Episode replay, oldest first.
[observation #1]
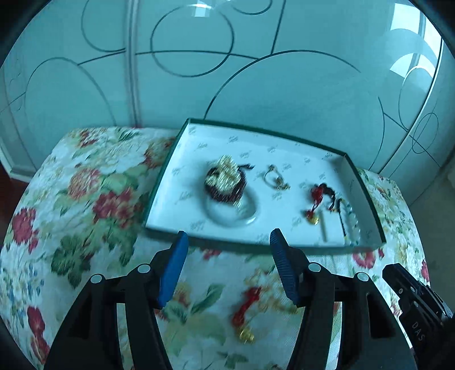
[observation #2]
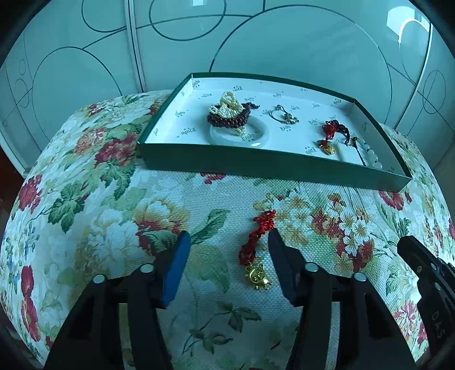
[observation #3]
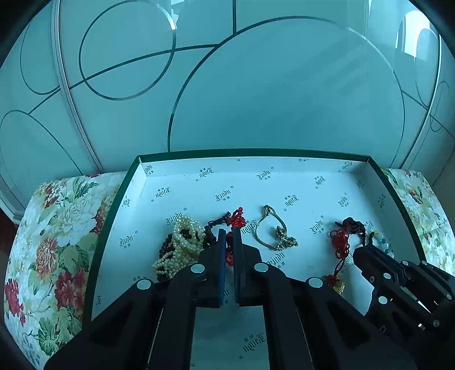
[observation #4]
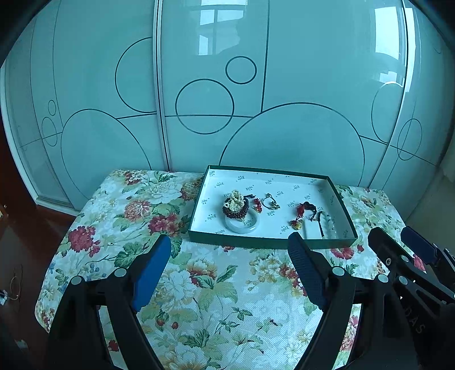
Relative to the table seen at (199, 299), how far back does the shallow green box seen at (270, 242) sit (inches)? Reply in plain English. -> The depth of the shallow green box seen at (270, 242) exceeds that of the table seen at (199, 299) by 2.3 inches.
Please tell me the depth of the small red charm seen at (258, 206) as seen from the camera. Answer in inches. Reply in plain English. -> In this image, the depth of the small red charm seen at (258, 206) is roughly 14.5 inches.
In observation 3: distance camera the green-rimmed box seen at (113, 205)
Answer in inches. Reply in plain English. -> The range from the camera to the green-rimmed box seen at (113, 205) is 5.8 inches.
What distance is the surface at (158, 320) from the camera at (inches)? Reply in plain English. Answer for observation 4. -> The distance between the camera and the surface at (158, 320) comes out to 7.5 inches.
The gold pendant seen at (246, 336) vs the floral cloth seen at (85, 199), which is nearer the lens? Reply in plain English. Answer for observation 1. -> Of the two, the gold pendant seen at (246, 336) and the floral cloth seen at (85, 199), the one nearest the camera is the gold pendant.
